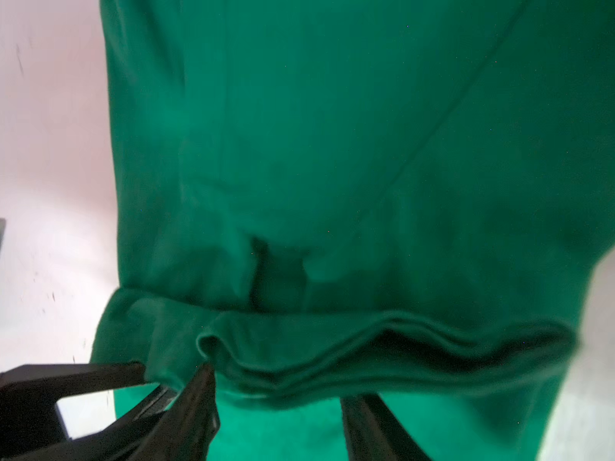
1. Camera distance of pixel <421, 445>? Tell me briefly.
I'd say 11.7 centimeters.
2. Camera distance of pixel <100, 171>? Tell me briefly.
I'd say 16.9 centimeters.
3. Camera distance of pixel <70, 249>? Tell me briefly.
I'd say 20.3 centimeters.
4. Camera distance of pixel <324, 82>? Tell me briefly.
I'd say 9.4 centimeters.
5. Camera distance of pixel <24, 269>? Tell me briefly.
I'd say 24.6 centimeters.
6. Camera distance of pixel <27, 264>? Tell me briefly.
I'd say 24.2 centimeters.
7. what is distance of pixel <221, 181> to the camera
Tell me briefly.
Estimated at 11.2 centimeters.
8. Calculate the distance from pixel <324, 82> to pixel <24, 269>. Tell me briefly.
approx 36.0 centimeters
